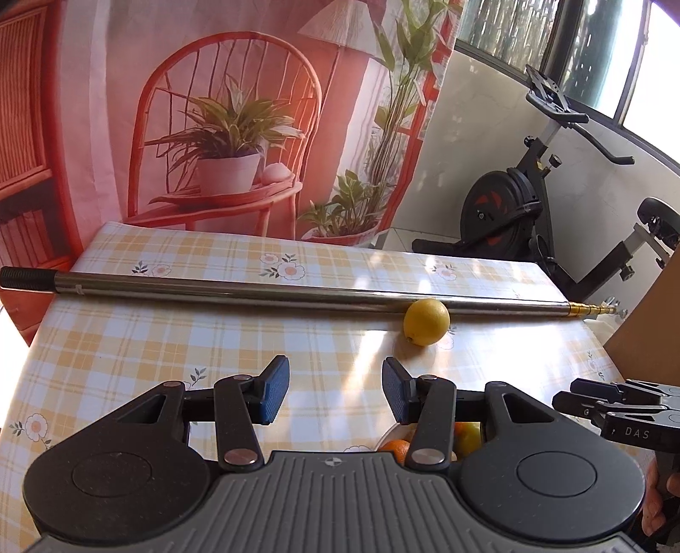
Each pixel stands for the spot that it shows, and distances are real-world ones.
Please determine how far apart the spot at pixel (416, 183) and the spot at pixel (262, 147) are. 41.6in
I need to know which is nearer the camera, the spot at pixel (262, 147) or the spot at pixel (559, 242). the spot at pixel (262, 147)
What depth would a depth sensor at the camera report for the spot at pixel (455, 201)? 61.1in
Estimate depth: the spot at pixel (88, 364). 9.8in
